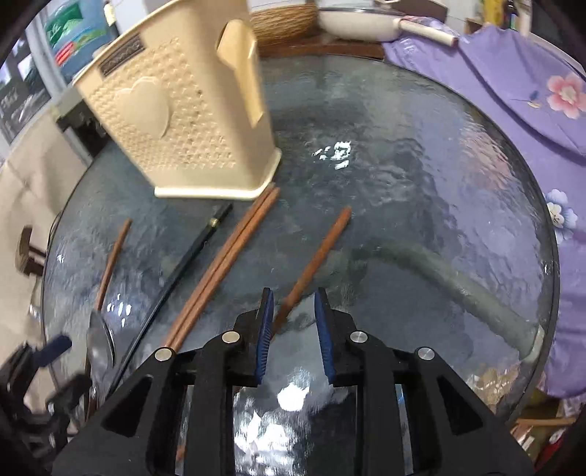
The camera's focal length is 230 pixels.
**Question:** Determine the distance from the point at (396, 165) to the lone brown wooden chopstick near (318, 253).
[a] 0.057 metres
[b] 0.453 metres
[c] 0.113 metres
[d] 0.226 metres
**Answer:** [c] 0.113 metres

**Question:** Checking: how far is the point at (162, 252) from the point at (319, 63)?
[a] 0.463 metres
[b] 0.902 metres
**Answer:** [a] 0.463 metres

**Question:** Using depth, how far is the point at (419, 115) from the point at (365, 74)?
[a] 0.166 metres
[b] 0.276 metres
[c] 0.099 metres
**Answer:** [a] 0.166 metres

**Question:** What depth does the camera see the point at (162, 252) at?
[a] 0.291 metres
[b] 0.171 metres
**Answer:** [b] 0.171 metres

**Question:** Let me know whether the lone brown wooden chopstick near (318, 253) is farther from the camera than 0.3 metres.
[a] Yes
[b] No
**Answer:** [b] No

